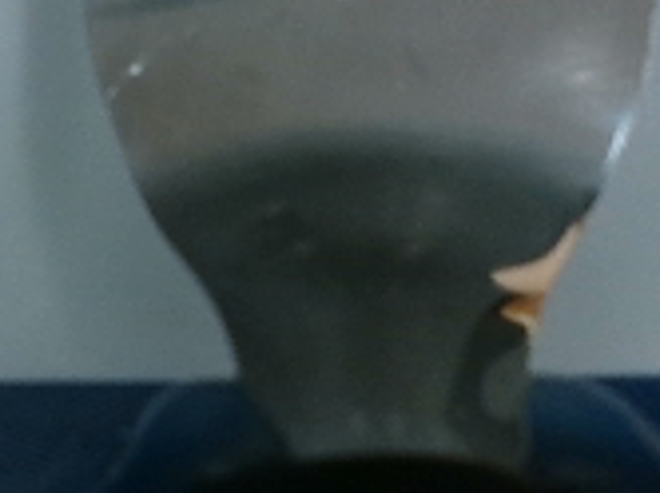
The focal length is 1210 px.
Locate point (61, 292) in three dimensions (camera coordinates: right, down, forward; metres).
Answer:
(-0.030, 0.005, 0.136)

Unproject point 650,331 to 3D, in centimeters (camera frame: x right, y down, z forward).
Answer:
(3.4, 0.9, 13.3)

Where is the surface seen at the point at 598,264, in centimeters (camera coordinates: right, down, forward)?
(2.9, 0.2, 13.5)

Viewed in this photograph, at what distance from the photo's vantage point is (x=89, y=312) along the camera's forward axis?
135 millimetres

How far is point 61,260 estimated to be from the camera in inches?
5.39

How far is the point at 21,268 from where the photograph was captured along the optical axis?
13.7cm

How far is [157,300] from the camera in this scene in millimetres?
135

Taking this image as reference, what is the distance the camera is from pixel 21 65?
5.71 inches

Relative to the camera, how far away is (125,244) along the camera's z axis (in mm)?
137

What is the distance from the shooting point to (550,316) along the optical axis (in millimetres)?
133

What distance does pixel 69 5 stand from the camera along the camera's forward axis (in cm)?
14.7

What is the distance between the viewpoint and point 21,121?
0.468 feet
